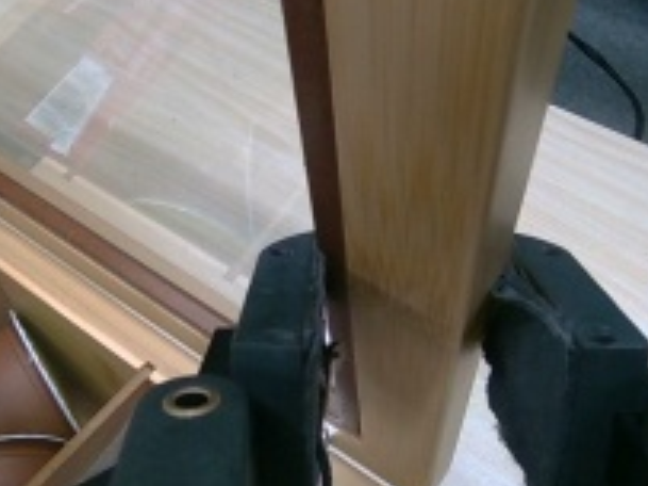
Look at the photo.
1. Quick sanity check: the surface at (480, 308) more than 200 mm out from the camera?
Nope
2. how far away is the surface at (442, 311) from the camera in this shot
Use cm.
It's 8.6 cm away.
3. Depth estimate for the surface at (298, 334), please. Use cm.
Around 7.4 cm.
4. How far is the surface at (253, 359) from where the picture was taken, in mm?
Maybe 72 mm.
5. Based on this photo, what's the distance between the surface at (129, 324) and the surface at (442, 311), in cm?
13.2 cm or so.
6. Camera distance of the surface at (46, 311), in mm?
It's about 205 mm away.
